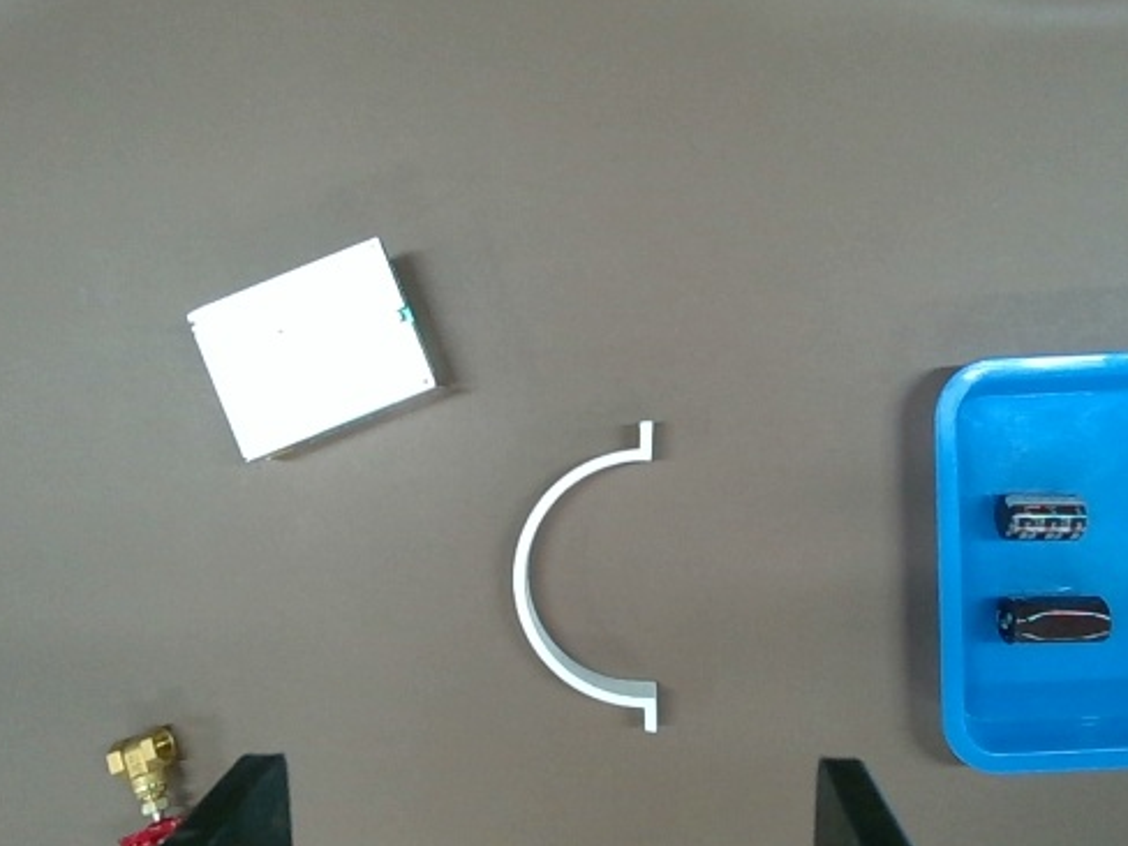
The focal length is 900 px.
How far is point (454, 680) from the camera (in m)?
0.599
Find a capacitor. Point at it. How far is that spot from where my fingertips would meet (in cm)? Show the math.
Where the fingertips would meet: at (552, 806), depth ≈ 16.4 cm
Capacitor: at (1055, 622), depth ≈ 56.3 cm
Forward = object depth − fingertip depth = 56.3 − 16.4 = 39.9 cm
Right of the fingertips ≈ 29.3 cm
Down from the fingertips ≈ 3.6 cm
Total distance = √(forward² + right² + down²) = √(39.9² + 29.3² + 3.6²) = 49.6 cm
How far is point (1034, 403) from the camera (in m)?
0.581
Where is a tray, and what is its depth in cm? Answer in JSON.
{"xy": [971, 574], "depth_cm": 58.8}
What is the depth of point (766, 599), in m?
0.593
